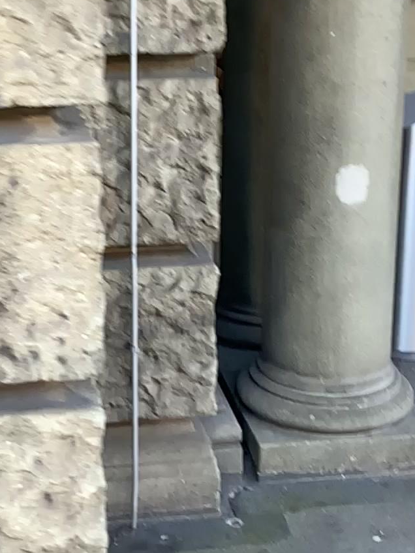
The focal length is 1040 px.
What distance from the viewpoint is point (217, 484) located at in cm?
310

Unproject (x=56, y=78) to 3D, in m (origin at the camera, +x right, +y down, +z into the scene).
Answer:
(-0.26, -0.34, 1.73)

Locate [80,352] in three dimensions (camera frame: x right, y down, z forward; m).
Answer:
(-0.23, 0.14, 1.89)

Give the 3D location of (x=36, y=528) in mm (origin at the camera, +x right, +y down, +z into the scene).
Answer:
(-323, 474, 1985)

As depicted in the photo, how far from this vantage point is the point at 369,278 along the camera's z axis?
3.18 m

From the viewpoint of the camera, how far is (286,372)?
3357mm

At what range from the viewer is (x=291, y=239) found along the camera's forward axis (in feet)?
10.4

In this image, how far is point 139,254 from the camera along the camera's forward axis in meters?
2.74

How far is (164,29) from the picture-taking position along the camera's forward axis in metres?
2.58

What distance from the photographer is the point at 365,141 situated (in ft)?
9.96

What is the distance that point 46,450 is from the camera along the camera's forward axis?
6.36ft

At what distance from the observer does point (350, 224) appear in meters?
3.11
